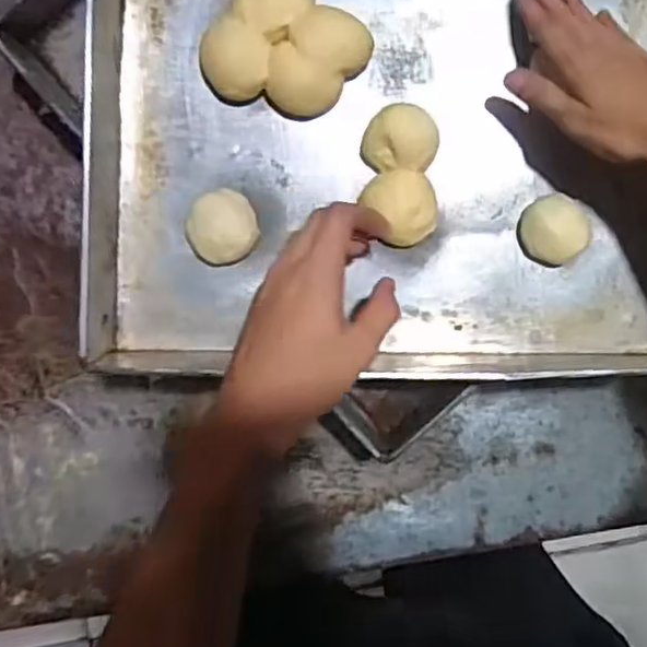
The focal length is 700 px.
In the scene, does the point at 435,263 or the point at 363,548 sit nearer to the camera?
the point at 435,263

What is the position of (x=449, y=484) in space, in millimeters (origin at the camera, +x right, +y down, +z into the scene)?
(125, 153, 699)

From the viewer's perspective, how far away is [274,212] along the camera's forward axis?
554mm

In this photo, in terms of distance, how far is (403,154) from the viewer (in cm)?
51.9

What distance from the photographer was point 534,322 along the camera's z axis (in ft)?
1.817

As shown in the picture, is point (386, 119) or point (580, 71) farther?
point (386, 119)

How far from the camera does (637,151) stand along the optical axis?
416 millimetres

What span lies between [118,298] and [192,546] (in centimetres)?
23.2

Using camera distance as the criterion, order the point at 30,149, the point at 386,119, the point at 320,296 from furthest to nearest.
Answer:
the point at 30,149 > the point at 386,119 > the point at 320,296

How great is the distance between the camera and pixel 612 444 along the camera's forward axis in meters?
0.687

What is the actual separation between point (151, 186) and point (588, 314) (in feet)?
1.184

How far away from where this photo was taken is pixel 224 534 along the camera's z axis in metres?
0.401

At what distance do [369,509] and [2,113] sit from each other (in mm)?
507

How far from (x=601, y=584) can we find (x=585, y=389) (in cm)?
106.7

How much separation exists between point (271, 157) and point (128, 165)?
108 mm

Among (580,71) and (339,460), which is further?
(339,460)

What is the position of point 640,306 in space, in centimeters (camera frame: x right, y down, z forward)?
(25.9, -1.3, 54.5)

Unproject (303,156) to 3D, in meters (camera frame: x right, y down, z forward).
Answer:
(-0.015, -0.133, 0.548)

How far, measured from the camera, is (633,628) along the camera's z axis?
156.9cm

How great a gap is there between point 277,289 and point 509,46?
0.291 meters

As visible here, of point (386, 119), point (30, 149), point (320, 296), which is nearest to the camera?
point (320, 296)

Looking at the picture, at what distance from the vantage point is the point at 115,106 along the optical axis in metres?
0.547

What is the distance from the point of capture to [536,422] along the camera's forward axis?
0.686 meters
